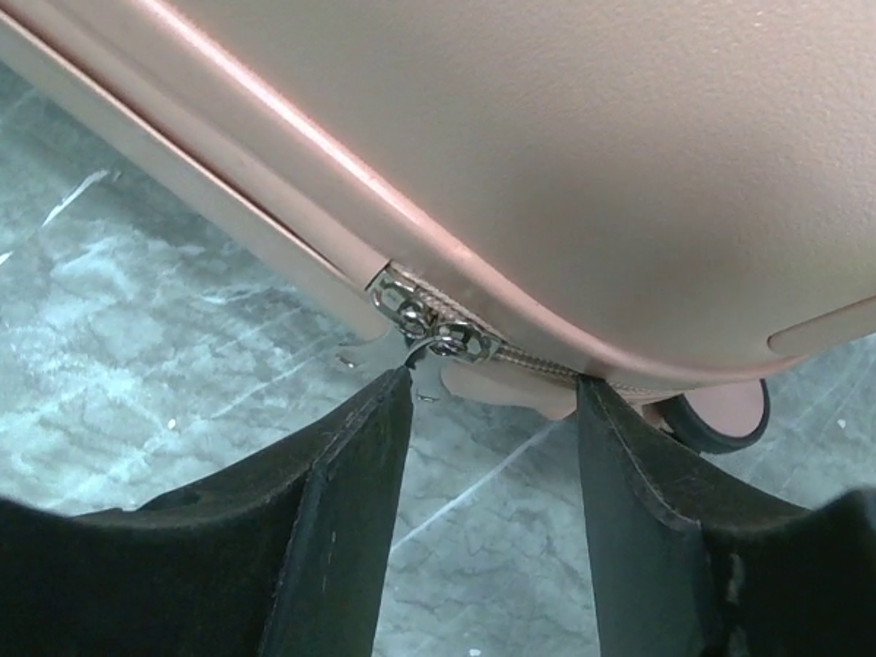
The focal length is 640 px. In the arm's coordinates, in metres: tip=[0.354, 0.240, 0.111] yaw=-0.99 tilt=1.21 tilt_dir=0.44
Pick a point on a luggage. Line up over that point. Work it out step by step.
Luggage: at (637, 171)
Spot straight below the gripper: (405, 430)
Error right in the image ≈ 0.006 m
Error up in the image ≈ 0.024 m
Image right, in the arm's axes = (cos(yaw), sin(yaw)) = (cos(-0.99), sin(-0.99)) = (0.549, -0.836)
Image up, in the arm's axes = (-sin(yaw), cos(yaw)) = (0.836, 0.549)
Move = error right × image right + error up × image up = 0.006 × (0.549, -0.836) + 0.024 × (0.836, 0.549) = (0.023, 0.008) m
Target = tip + move = (0.354, 0.240) + (0.023, 0.008) = (0.377, 0.248) m
Length of the move = √(0.023² + 0.008²) = 0.024 m
Already lined up (within 0.02 m)? 0.024 ≥ 0.02, so no
